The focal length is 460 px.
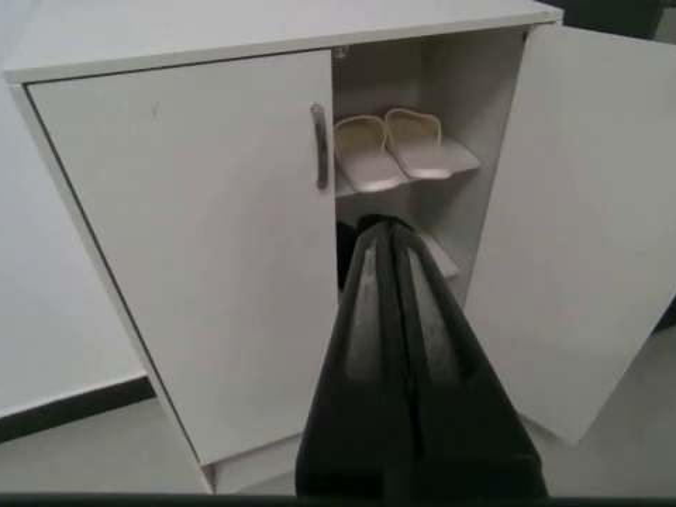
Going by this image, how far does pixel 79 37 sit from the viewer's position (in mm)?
361

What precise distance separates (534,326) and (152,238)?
493 millimetres

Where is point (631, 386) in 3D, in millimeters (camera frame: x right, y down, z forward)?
(612, 277, 935)

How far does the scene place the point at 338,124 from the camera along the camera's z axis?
1.948 ft

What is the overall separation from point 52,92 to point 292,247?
0.243 metres

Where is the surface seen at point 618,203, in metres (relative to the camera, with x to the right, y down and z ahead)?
(0.292, -0.052, 0.470)

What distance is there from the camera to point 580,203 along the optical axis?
49.8cm

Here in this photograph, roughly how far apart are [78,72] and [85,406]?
2.460ft

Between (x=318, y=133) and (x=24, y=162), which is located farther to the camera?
(x=24, y=162)

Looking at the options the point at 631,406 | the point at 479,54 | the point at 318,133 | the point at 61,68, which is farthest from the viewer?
the point at 631,406

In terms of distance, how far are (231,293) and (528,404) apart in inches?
19.84

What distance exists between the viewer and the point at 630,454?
83.7cm

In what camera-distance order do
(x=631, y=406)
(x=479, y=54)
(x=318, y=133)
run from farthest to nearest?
(x=631, y=406), (x=479, y=54), (x=318, y=133)

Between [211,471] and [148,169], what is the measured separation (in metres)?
0.587

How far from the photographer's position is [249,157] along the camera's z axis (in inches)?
15.95

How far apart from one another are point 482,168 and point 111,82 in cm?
44.1

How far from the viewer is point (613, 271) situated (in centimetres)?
50.8

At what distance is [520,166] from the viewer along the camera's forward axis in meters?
0.526

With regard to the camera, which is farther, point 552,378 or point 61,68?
point 552,378

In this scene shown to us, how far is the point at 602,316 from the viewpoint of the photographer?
0.545 meters

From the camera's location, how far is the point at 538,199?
1.738 feet

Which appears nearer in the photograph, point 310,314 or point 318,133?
point 318,133

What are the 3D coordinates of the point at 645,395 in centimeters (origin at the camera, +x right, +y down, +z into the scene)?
(63.5, 29.2, 92.5)
